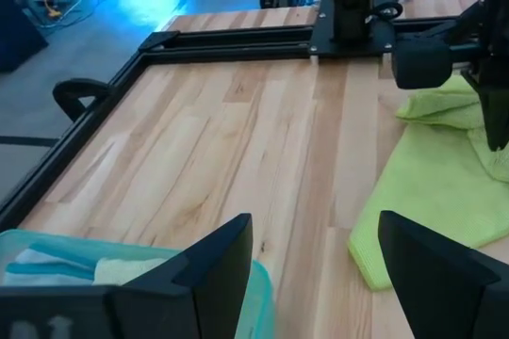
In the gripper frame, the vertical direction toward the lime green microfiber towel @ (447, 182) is down.
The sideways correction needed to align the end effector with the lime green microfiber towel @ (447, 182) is 15.2 centimeters to the right.
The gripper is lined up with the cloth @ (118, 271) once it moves 13.7 centimeters to the left and 9.4 centimeters down.
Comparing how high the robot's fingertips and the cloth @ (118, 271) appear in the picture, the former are higher.
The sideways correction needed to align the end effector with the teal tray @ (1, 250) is 26.3 centimeters to the left.
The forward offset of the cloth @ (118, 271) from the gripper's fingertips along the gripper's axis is 9.3 centimeters.
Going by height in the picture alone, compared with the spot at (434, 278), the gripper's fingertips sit higher.
